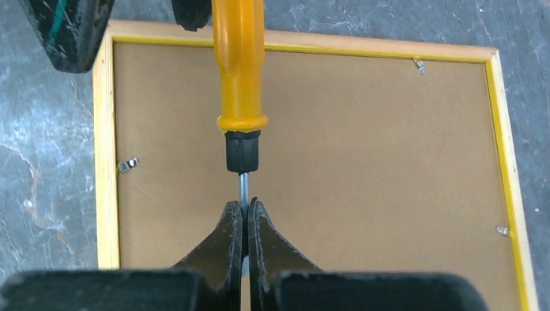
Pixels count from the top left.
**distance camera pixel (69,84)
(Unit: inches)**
10.8 inches or so.

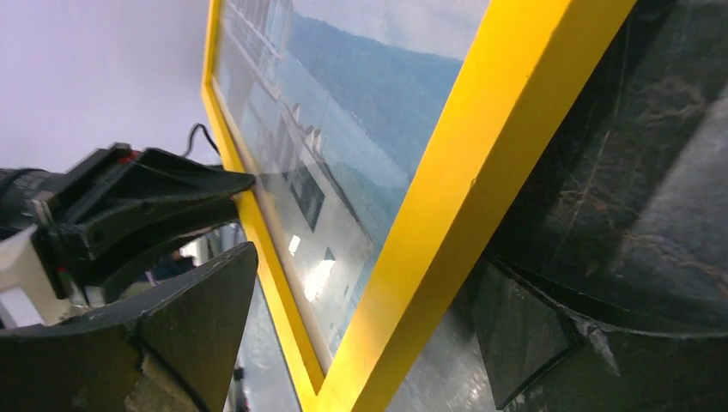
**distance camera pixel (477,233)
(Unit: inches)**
4.0 inches or so.

